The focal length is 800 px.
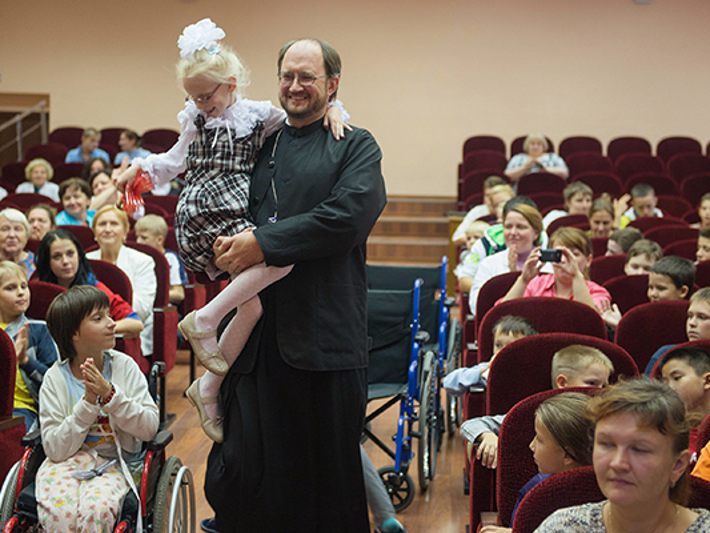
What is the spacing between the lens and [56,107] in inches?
435

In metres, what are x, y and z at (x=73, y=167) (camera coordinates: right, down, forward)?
(-3.03, -1.07, 8.61)

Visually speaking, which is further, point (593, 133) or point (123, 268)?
point (593, 133)

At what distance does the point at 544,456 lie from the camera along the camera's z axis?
5.84 feet

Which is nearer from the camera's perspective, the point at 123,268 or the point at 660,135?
the point at 123,268

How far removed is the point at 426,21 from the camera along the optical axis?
35.0 ft

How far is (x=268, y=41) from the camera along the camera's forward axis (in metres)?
10.9

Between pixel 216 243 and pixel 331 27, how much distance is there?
9.61 meters

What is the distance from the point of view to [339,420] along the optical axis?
1.68 meters

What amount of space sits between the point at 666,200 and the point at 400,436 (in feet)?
16.9

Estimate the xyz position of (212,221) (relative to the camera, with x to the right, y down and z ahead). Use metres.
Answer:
(-0.31, -0.10, 1.72)

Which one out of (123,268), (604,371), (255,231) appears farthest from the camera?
(123,268)

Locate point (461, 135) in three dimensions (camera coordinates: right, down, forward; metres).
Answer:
(1.42, -1.75, 10.77)

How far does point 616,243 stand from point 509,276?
137cm

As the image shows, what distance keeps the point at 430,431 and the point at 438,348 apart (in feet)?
1.66

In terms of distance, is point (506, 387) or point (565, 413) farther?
point (506, 387)

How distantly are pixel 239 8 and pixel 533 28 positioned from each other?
12.9ft

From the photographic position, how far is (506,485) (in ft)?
6.42

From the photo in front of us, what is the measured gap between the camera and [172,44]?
36.3 ft

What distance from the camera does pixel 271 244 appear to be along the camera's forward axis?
1583mm

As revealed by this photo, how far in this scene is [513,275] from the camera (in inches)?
137

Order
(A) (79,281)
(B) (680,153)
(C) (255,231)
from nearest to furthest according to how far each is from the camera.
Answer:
(C) (255,231)
(A) (79,281)
(B) (680,153)

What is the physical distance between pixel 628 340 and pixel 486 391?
2.83 ft
